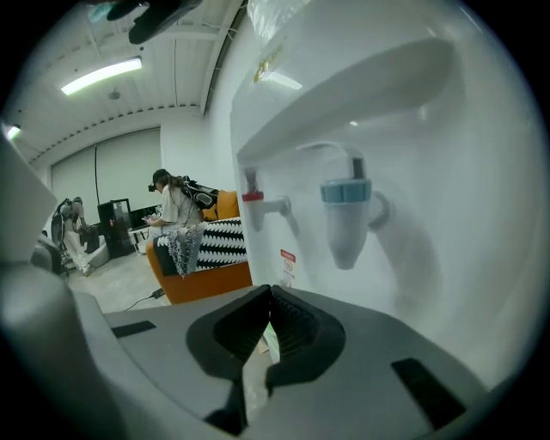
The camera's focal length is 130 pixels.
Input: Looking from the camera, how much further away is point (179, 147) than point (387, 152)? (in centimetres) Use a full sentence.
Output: Seen from the camera, point (179, 147) lies further off than point (387, 152) by about 209.4 centimeters.
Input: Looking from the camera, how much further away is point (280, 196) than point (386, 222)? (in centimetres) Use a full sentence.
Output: Seen from the camera, point (280, 196) lies further off than point (386, 222) by about 9.1 centimeters.
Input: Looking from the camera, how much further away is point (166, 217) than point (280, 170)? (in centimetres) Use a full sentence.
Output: Seen from the camera, point (166, 217) lies further off than point (280, 170) by about 83.8 centimeters.
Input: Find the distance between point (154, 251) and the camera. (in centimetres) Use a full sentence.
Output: The range from the camera to point (154, 251) is 41.9 centimeters.
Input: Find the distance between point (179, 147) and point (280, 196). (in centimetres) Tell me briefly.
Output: Straight-line distance, point (179, 147) to point (280, 196): 321.9 centimeters.
